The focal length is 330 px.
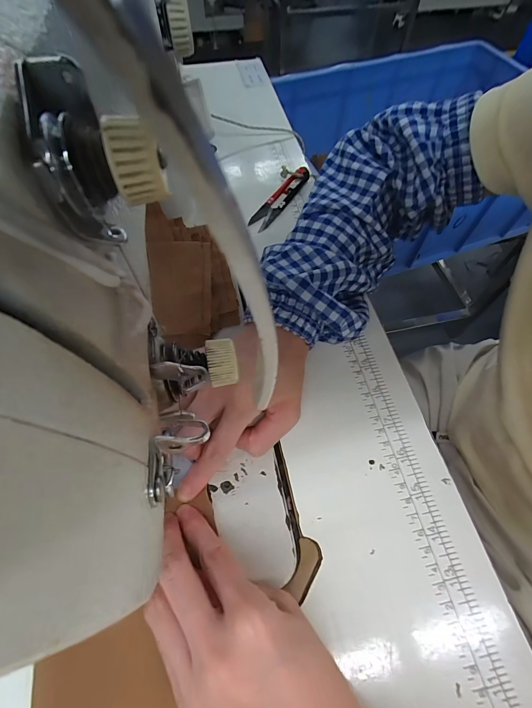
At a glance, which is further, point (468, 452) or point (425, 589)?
point (468, 452)

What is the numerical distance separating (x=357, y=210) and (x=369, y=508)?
0.733 ft

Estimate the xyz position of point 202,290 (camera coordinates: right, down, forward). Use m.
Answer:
(-0.056, -0.057, 0.293)

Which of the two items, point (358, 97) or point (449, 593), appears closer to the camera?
point (449, 593)

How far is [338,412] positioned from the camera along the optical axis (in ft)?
0.83

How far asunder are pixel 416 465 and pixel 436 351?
0.977 ft

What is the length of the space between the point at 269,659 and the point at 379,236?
0.953ft

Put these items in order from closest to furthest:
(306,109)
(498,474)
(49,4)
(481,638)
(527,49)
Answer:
(481,638), (49,4), (498,474), (306,109), (527,49)

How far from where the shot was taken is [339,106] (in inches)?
26.76

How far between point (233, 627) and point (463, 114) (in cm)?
36.1

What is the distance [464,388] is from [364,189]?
29.3 centimetres

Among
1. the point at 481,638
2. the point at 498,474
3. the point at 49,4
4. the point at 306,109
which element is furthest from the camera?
the point at 306,109

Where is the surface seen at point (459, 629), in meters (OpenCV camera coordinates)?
(0.113, 0.161, 0.193)

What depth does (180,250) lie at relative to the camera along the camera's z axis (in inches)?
12.08

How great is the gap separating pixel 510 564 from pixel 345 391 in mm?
263

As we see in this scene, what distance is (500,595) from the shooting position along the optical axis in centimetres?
20.2

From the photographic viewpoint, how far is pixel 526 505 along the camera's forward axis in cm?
30.8

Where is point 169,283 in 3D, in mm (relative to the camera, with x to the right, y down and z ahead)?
(-84, -61, 286)

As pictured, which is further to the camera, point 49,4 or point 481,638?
point 49,4

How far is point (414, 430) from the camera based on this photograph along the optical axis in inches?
9.79

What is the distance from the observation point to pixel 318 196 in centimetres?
28.3

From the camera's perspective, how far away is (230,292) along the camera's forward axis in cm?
30.7

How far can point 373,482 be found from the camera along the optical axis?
23.1cm
